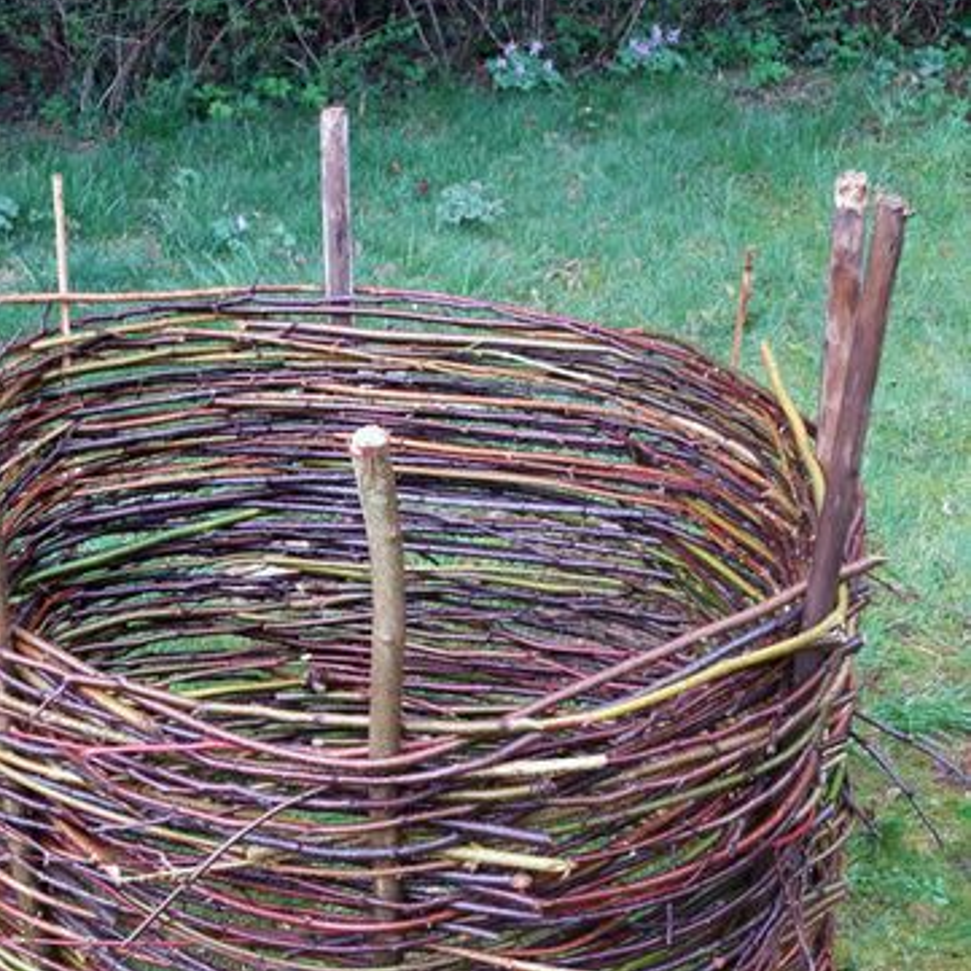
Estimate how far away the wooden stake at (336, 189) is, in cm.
328.1
